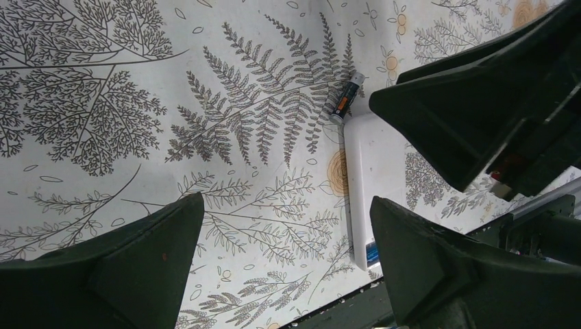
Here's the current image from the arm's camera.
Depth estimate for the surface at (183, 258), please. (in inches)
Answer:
~4.9 in.
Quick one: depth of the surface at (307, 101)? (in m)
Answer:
~0.214 m.
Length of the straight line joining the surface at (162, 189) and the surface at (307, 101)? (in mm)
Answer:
~115 mm.
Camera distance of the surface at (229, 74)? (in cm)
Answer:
~18.4 cm.
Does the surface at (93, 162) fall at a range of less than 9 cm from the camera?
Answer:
No.
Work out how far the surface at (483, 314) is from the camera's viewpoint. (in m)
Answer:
~0.064 m.
